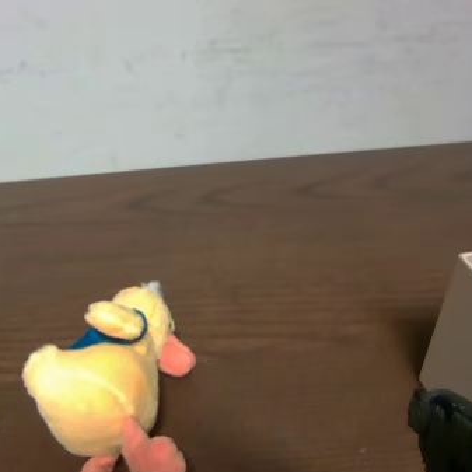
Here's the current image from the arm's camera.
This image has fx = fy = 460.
Would the tool's pointing direction hit within 5 cm of the plush duck?
no
How far should I advance the hand so its fingertips are level with the plush duck?
11.7 cm
